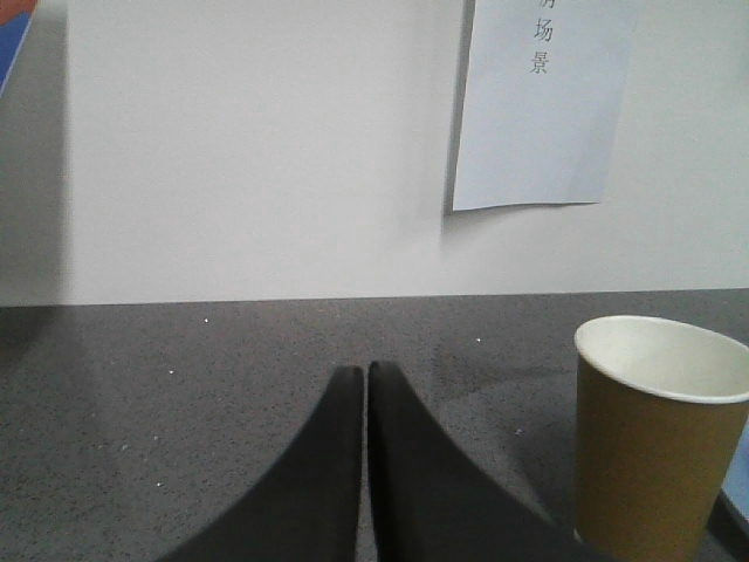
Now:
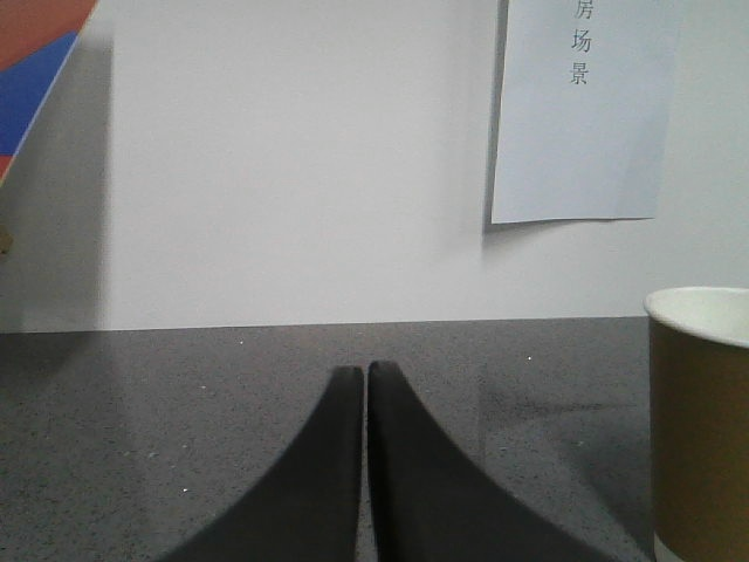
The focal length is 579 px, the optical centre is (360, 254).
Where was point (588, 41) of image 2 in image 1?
[549, 30]
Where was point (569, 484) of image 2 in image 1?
[505, 473]
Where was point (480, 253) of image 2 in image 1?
[439, 235]
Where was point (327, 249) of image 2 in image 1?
[290, 228]
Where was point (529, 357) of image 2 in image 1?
[478, 339]
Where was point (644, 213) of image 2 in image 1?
[592, 198]
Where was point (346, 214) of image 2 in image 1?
[310, 194]
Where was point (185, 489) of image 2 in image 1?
[158, 484]
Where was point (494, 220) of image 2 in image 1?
[455, 207]
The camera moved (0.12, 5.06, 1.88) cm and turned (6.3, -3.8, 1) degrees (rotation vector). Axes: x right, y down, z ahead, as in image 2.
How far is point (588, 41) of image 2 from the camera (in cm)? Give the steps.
Same point in image 1: (549, 30)
Lens distortion: small
Corrected for the turn = (549, 30) rotated by (-6.3, 3.8, -1) degrees = (581, 93)
Disparity in y = 93 − 41 = 52 px
Pixels from centre = 93 − 254 = -161 px
Depth = (focal length × move down − pixels from centre × move ahead) ÷ disparity = (579 × 5.06 − (-161) × 1.88) ÷ 52 = (2929.74 − (-302.68)) ÷ 52 = 3232.42 ÷ 52 = 62.2 cm
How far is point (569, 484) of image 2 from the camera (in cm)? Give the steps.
Same point in image 1: (505, 473)
Lens distortion: small
Corrected for the turn = (505, 473) rotated by (-6.3, 3.8, -1) degrees = (560, 551)
Disparity in y = 551 − 484 = 67 px
Pixels from centre = 551 − 254 = 297 px
Depth = (focal length × move down − pixels from centre × move ahead) ÷ disparity = (579 × 5.06 − 297 × 1.88) ÷ 67 = (2929.74 − 558.36) ÷ 67 = 2371.38 ÷ 67 = 35.4 cm
